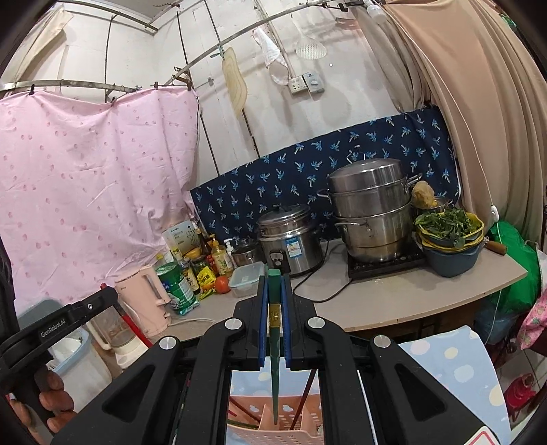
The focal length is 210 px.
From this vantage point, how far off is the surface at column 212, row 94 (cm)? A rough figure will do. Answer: Maybe 110 centimetres.
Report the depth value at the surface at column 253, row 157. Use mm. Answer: Approximately 1158 millimetres.
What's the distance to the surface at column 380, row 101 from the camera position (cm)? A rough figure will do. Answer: The camera is 86 centimetres from the surface at column 380, row 101.
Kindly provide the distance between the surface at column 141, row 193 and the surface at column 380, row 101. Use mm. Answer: Looks like 1329 millimetres.
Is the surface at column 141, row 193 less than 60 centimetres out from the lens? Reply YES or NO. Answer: NO
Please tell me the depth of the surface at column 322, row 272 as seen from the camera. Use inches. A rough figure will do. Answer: Close to 33 inches.
